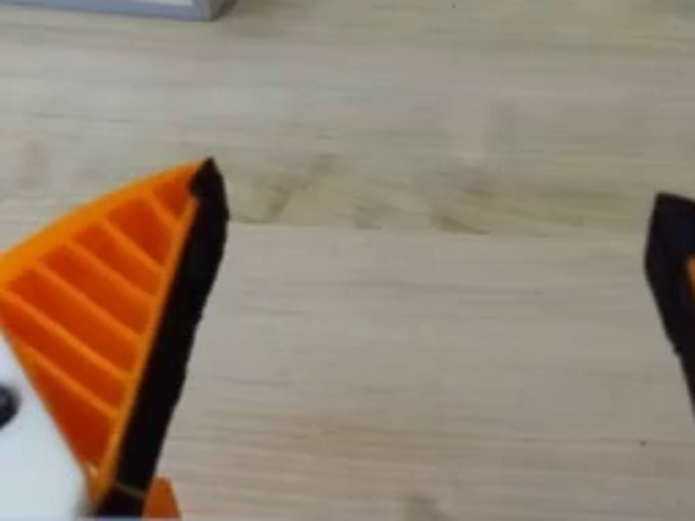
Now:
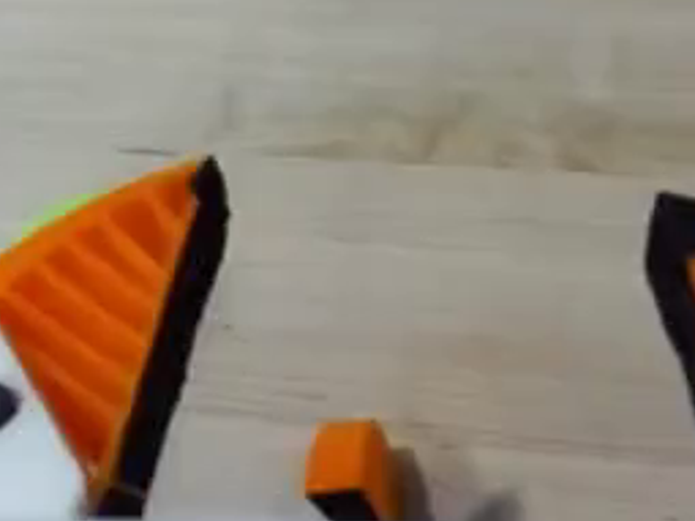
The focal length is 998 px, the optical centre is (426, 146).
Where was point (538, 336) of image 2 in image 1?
[407, 414]
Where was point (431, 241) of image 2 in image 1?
[275, 306]
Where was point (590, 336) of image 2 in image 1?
[474, 413]
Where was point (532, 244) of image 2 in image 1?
[402, 308]
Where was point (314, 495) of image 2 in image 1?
out of view
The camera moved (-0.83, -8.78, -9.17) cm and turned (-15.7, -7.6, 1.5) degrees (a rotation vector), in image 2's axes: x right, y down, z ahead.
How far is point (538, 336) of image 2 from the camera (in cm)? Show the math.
Same point in image 1: (407, 414)
Lens distortion: small
Corrected for the turn = (407, 414) rotated by (15.7, 7.6, -1.5) degrees = (542, 133)
Disparity in y = 133 - 336 = -203 px
Pixels from centre = 133 - 146 = -13 px
Depth = (focal length × move down - pixels from centre × move ahead) / disparity = (998 × (-8.78) - (-13) × (-9.17)) / (-203) = (-8762.44 - 119.21) / (-203) = -8881.65 / (-203) = 43.8 cm
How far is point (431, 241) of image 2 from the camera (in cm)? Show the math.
Same point in image 1: (275, 306)
Lens distortion: small
Corrected for the turn = (275, 306) rotated by (15.7, 7.6, -1.5) degrees = (410, 32)
Disparity in y = 32 - 241 = -209 px
Pixels from centre = 32 - 146 = -114 px
Depth = (focal length × move down - pixels from centre × move ahead) / disparity = (998 × (-8.78) - (-114) × (-9.17)) / (-209) = (-8762.44 - 1045.38) / (-209) = -9807.82 / (-209) = 46.9 cm
